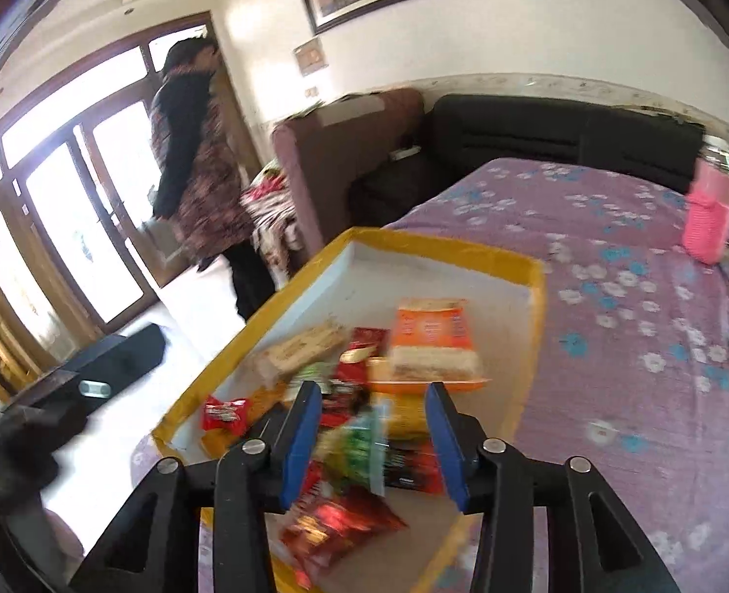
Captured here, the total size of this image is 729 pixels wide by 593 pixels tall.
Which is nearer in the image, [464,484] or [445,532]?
[464,484]

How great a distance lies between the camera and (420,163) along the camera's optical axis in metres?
1.437

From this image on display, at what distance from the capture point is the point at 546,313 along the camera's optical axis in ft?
0.827

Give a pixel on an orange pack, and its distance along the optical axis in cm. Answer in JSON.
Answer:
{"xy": [431, 335], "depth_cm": 21.4}

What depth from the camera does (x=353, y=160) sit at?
1.343m

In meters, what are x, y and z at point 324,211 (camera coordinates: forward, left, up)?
(1.357, 0.186, 0.394)

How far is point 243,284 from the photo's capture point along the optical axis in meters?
1.186

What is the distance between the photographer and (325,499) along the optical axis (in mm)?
159

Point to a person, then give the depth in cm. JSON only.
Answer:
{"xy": [197, 170], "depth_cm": 81.2}

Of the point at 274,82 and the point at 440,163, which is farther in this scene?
the point at 274,82

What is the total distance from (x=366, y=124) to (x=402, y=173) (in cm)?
31.1

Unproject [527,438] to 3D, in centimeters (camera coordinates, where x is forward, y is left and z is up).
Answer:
(17.2, -11.4, -9.9)

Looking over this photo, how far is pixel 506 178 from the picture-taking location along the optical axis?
1.666ft

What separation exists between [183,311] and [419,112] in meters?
2.178

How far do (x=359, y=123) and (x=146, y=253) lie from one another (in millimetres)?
2299

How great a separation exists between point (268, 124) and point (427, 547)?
3.345m

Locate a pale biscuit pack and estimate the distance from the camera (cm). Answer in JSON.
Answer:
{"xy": [298, 349], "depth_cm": 25.5}

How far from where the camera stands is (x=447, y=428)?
0.267ft

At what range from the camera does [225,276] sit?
223.7 centimetres

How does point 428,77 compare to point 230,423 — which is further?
point 428,77
